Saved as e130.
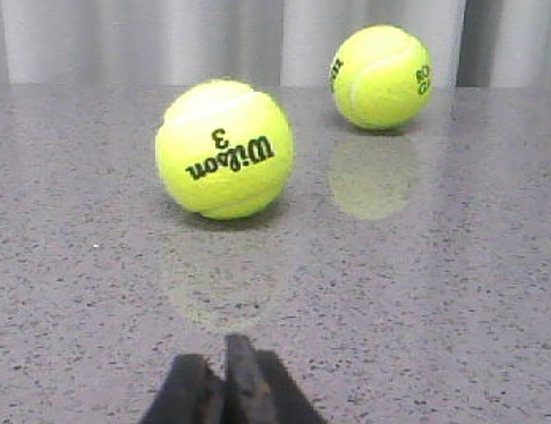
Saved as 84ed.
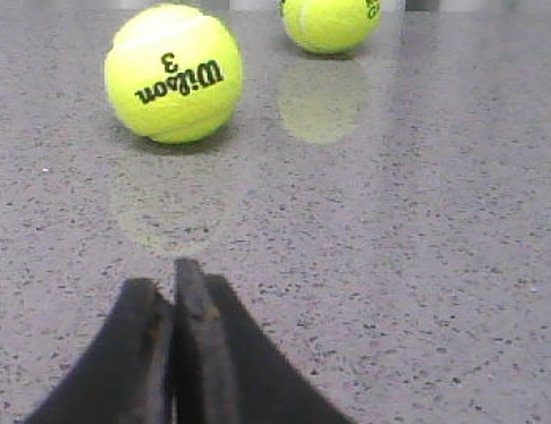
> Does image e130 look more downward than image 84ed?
No
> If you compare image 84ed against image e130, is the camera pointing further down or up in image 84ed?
Down
